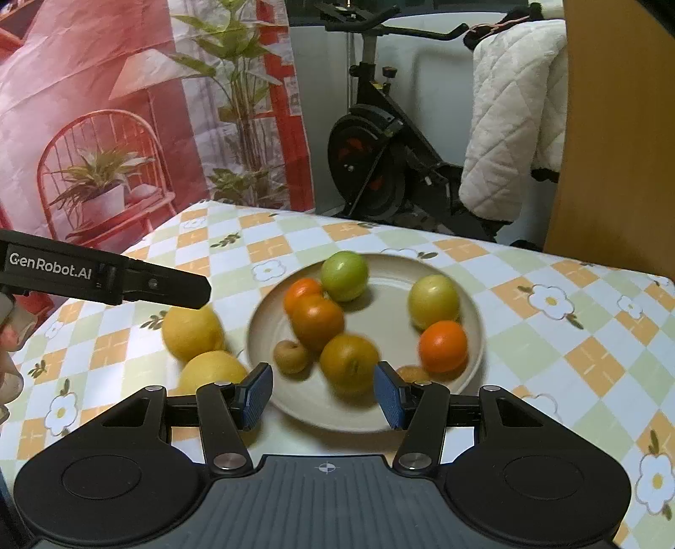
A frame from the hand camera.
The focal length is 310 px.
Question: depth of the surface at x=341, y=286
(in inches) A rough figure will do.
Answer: 11 inches

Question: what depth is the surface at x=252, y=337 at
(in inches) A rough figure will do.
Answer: 10 inches

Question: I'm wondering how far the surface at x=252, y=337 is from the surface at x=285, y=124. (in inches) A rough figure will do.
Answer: 37 inches

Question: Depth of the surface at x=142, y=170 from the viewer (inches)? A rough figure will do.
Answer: 31 inches

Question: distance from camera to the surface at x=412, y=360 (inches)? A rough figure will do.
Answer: 10 inches

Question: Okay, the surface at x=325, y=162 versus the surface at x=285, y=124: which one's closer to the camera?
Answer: the surface at x=285, y=124

